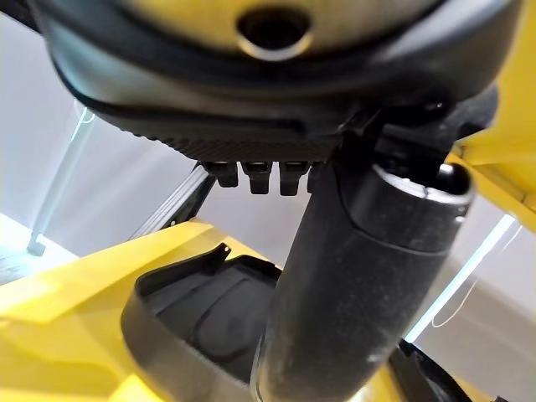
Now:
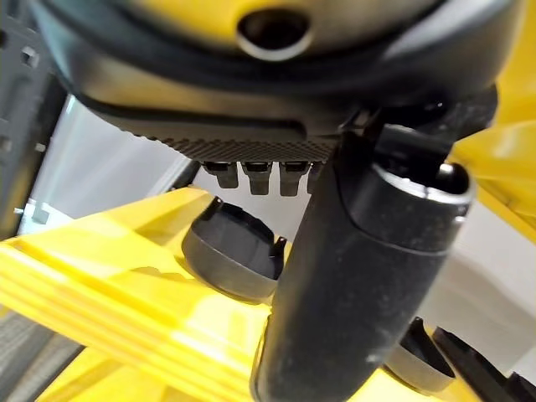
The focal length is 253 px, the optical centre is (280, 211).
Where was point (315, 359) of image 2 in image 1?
on the gripper
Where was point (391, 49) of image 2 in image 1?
on the gripper
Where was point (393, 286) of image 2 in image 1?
on the gripper
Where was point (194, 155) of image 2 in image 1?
on the gripper
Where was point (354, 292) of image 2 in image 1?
on the gripper
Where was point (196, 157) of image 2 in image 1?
on the gripper
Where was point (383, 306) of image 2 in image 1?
on the gripper
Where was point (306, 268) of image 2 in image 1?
on the gripper
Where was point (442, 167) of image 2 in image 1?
on the gripper
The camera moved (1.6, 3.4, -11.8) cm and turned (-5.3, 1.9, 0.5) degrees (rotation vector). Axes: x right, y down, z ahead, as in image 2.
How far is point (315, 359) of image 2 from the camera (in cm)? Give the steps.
In image 1: it moves with the camera, so can't triangulate
Estimated depth ~ 7.2 cm
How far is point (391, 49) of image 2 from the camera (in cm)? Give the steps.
In image 1: it moves with the camera, so can't triangulate
Estimated depth ~ 4.4 cm
